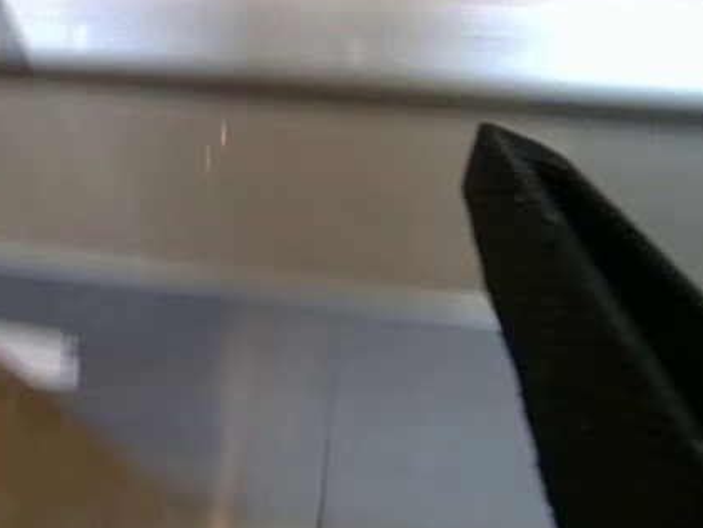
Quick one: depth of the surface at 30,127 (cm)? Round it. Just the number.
34

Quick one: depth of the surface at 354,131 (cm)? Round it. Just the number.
34

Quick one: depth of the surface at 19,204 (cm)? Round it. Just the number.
33

